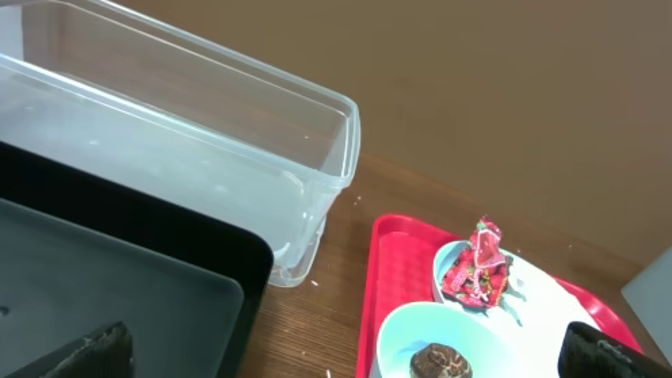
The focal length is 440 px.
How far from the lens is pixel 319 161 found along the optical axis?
48.5 cm

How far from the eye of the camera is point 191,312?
0.960ft

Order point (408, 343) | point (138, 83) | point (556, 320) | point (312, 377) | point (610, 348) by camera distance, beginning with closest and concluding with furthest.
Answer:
point (610, 348) < point (312, 377) < point (408, 343) < point (556, 320) < point (138, 83)

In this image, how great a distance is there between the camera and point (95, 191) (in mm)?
306

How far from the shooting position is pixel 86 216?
1.034 ft

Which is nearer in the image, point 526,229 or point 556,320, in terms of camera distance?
point 556,320

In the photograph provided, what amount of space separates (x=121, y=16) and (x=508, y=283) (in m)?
0.445

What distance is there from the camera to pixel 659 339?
48.4cm

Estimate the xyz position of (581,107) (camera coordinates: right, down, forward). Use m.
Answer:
(0.321, -0.106, 0.560)

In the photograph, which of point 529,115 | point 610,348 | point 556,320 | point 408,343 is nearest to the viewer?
point 610,348

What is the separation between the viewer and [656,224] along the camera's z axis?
0.623 m

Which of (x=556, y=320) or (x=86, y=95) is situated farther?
(x=556, y=320)

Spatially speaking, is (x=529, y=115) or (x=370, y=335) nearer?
(x=370, y=335)

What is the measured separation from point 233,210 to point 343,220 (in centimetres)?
15.7

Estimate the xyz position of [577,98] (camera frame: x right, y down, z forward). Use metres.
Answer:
(0.313, -0.117, 0.555)

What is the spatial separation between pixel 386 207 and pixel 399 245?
0.072 metres

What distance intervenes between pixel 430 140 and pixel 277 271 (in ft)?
1.118

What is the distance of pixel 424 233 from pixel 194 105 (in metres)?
0.282

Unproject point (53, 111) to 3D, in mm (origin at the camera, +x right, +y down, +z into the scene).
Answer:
(-183, -50, 289)

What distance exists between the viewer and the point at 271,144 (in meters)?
0.485

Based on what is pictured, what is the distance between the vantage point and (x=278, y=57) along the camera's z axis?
1.912 feet

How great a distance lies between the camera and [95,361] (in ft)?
0.272

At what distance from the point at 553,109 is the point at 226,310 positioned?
484mm
